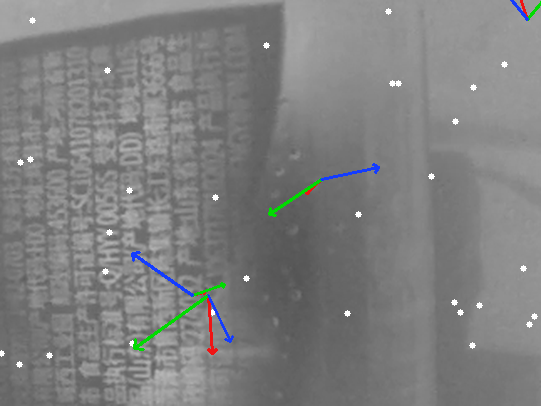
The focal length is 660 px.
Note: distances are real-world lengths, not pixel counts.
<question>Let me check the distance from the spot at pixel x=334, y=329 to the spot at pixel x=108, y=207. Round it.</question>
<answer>2 cm</answer>
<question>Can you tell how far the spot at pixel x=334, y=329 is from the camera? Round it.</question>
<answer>6 cm</answer>
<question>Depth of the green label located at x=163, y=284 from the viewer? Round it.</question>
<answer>5 cm</answer>
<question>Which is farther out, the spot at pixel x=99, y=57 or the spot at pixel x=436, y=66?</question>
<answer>the spot at pixel x=436, y=66</answer>
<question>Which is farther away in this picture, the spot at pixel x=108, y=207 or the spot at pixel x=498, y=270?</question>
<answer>the spot at pixel x=498, y=270</answer>
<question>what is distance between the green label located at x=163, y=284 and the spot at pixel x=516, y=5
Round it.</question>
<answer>8 cm</answer>
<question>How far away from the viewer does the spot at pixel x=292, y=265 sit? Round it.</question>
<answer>6 cm</answer>
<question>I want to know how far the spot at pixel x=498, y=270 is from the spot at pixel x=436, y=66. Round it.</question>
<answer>3 cm</answer>
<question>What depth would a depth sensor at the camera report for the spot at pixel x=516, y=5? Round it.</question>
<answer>11 cm</answer>
